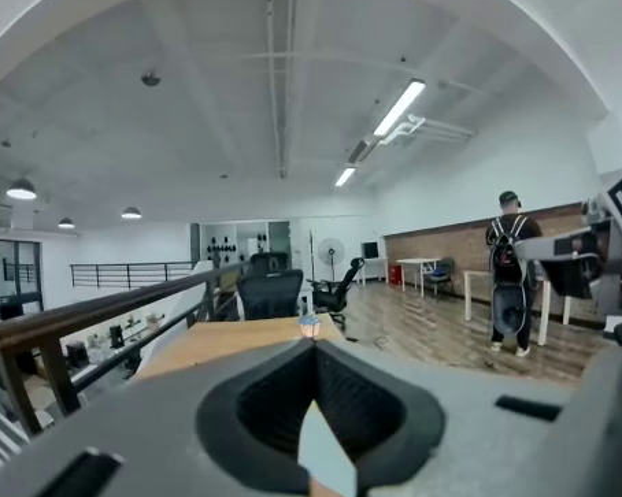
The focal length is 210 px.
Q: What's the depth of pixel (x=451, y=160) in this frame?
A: 121.0 inches
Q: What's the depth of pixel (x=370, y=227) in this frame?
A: 227.0 inches
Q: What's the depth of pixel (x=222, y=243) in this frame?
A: 224.2 inches
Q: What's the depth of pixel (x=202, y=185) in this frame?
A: 199.5 inches
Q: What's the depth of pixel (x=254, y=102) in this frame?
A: 106.6 inches
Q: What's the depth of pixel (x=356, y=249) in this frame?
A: 226.7 inches
